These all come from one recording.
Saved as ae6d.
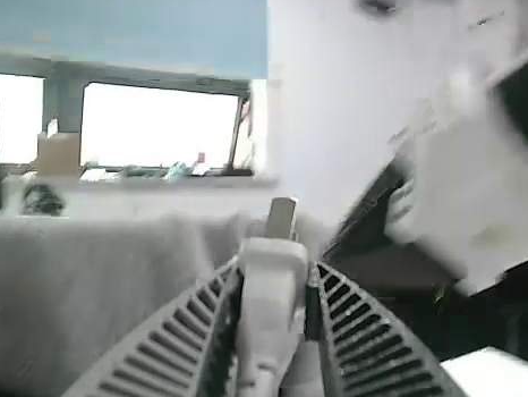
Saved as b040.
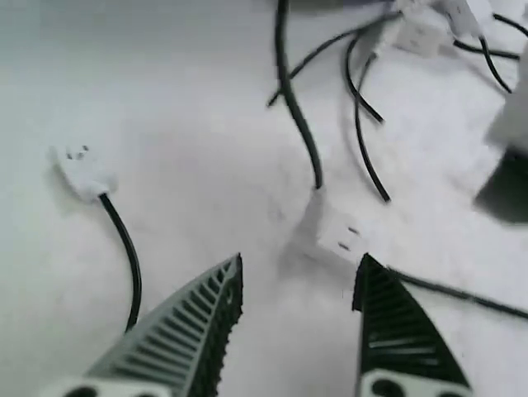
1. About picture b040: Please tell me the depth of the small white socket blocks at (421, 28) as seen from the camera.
0.29m
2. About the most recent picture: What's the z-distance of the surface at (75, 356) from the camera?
0.20m
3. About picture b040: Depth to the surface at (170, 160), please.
0.25m
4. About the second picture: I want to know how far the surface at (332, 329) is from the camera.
0.21m
